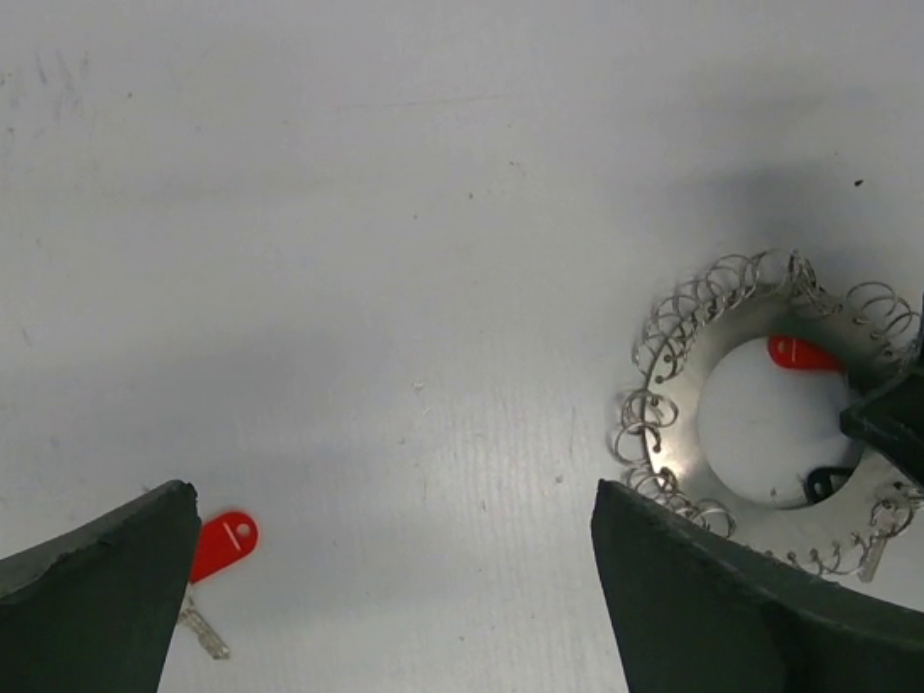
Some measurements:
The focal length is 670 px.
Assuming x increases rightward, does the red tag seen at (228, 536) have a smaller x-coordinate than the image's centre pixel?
yes
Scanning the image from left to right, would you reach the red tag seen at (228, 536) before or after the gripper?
before
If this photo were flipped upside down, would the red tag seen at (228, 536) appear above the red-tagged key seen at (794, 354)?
yes
